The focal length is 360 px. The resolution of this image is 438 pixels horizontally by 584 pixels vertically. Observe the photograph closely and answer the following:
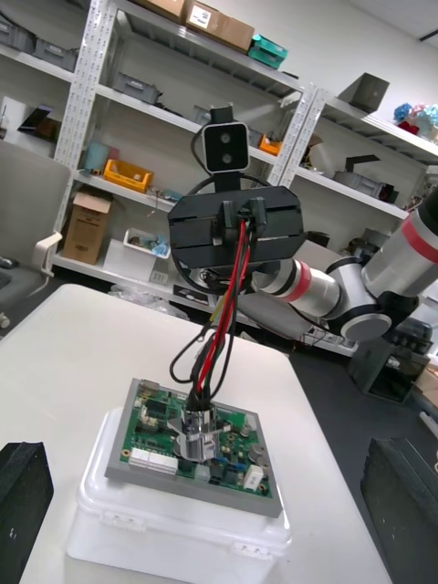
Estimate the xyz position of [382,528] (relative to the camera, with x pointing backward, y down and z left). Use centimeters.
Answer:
(-9.6, 6.5, -4.5)

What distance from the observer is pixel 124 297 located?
268.7 centimetres

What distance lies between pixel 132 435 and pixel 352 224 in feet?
11.08

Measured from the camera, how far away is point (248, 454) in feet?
1.45

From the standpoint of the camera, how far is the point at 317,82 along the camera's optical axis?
8.885 ft

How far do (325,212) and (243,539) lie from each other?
10.717 ft

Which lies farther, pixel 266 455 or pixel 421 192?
pixel 421 192

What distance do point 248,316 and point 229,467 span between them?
6.780 feet

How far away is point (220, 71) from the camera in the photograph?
2.78 meters

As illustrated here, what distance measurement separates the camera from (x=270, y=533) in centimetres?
39.9

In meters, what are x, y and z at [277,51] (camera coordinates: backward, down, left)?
(-2.256, -1.525, -0.394)

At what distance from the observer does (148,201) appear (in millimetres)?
2705

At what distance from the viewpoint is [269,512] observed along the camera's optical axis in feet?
1.25

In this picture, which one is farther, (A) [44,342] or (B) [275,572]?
(A) [44,342]

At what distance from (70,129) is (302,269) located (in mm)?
2592

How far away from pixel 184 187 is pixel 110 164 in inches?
26.74

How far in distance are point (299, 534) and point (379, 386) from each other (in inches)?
107.40

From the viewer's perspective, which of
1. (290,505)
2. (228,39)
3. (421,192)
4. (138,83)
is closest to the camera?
(290,505)

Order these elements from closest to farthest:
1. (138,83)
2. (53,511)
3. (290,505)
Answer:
1. (53,511)
2. (290,505)
3. (138,83)

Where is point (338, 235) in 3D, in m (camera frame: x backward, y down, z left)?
(-3.417, -0.524, -1.175)

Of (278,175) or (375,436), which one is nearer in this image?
(375,436)

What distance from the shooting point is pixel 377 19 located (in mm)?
2593

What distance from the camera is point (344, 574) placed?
1.697ft
